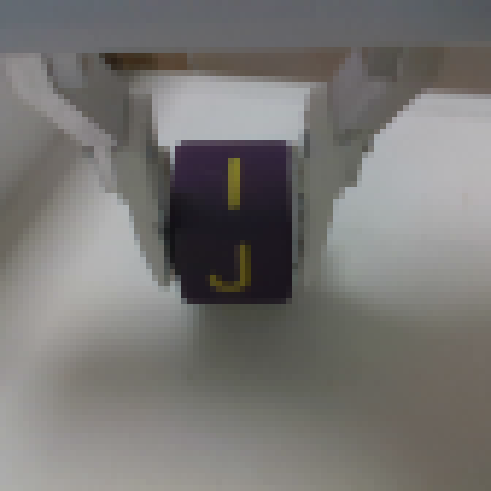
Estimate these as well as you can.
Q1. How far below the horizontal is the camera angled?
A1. 46 deg

